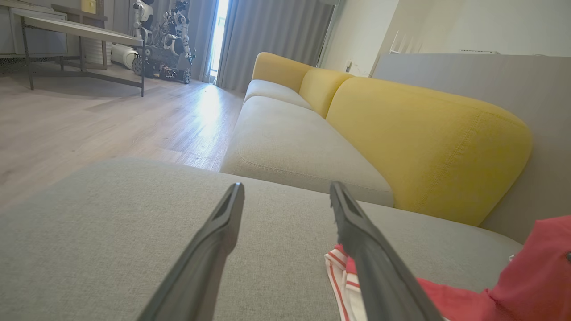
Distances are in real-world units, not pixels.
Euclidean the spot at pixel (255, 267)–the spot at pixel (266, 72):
2.797 m
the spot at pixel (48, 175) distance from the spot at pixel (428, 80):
1.781 m
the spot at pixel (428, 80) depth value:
1.157 m
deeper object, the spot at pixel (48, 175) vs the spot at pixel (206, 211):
the spot at pixel (48, 175)
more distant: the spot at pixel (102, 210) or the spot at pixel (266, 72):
the spot at pixel (266, 72)
